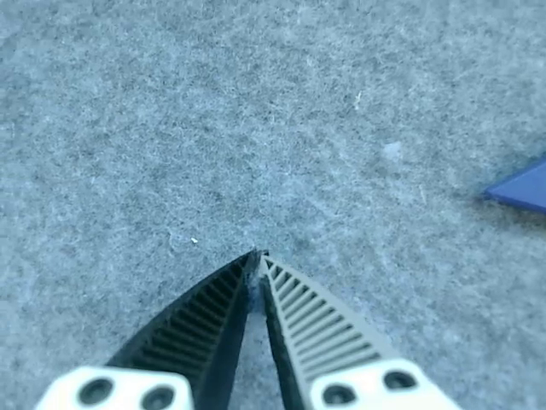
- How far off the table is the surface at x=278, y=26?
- Around 0.0 in
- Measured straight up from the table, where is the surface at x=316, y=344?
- Around 1.9 in
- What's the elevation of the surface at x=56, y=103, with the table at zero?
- Around 0.0 in
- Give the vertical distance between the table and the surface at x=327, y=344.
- Around 1.9 in
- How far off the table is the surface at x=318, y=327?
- Around 1.7 in
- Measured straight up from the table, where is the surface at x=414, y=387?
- Around 2.3 in
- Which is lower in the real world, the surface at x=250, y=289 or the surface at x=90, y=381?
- The surface at x=250, y=289
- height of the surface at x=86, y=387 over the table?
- Around 2.7 in
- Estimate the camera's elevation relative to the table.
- Around 5.5 in
